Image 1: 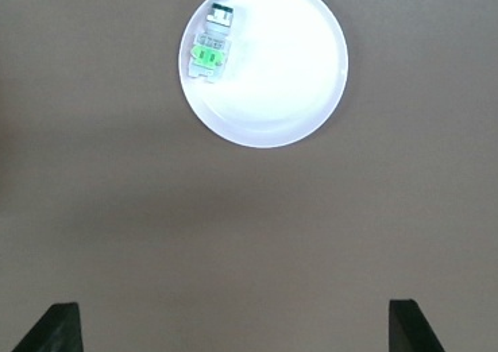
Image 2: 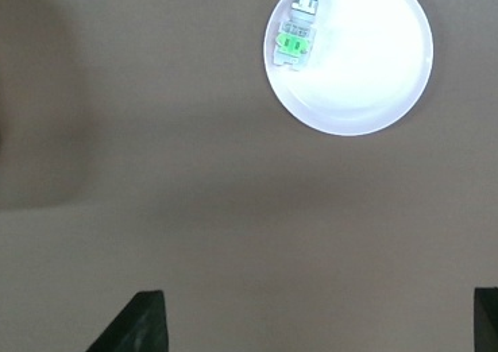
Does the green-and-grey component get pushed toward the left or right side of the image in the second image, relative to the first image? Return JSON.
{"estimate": "right"}

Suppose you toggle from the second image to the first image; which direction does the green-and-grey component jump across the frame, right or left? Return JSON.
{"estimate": "left"}

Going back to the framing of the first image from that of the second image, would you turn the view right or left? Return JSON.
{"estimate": "right"}

